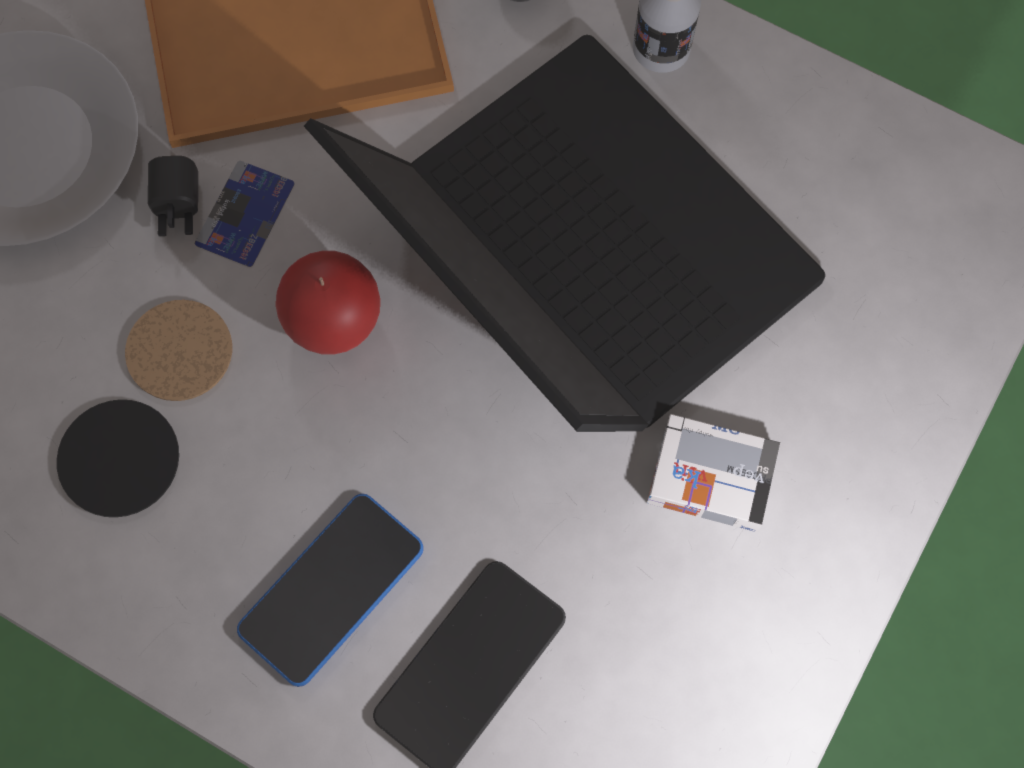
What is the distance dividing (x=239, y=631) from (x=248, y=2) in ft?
1.830

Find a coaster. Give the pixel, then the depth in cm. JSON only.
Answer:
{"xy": [178, 350], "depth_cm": 116.8}

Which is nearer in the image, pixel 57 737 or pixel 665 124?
pixel 665 124

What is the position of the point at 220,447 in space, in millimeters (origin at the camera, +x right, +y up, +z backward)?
(-233, -51, -1146)

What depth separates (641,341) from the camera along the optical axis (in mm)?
1163

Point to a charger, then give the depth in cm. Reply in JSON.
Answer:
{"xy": [173, 191], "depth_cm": 117.4}

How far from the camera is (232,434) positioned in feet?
3.771

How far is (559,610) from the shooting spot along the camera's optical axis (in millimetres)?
1097

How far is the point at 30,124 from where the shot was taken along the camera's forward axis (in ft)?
4.046

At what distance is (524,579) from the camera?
1106 mm

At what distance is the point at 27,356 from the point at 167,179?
18.4 cm

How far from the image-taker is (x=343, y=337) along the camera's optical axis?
1.119 metres

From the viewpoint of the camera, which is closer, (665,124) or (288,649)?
(288,649)

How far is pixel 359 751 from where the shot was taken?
107.1 cm

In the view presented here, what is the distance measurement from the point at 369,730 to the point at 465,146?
19.20 inches

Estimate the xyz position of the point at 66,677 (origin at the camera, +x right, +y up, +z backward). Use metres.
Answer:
(-0.560, -0.369, -1.804)

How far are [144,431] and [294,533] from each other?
0.485 feet

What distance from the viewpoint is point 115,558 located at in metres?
1.117

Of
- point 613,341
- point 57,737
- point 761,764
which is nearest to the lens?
point 761,764
